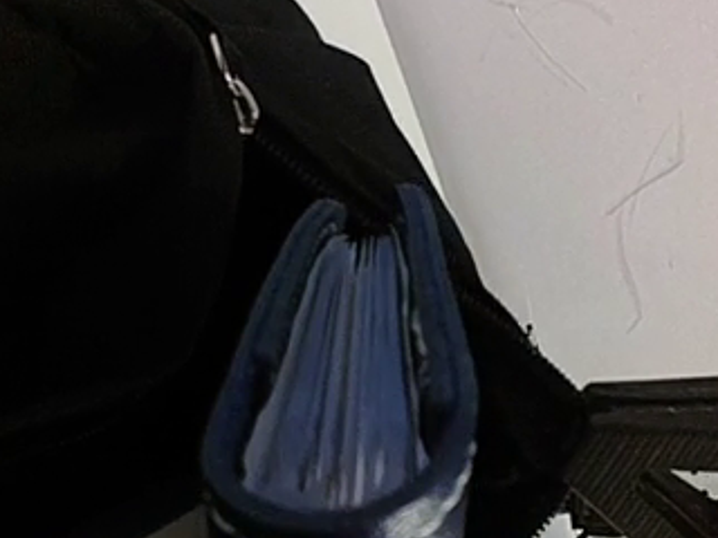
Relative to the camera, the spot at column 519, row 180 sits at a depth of 699 millimeters.
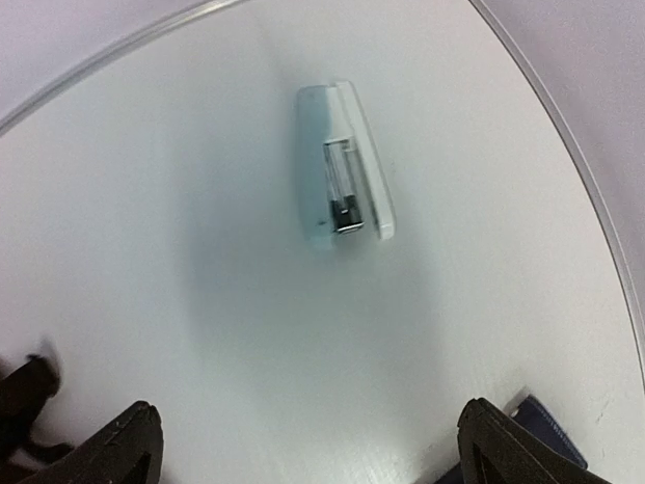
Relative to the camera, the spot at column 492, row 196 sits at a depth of 217 millimeters.
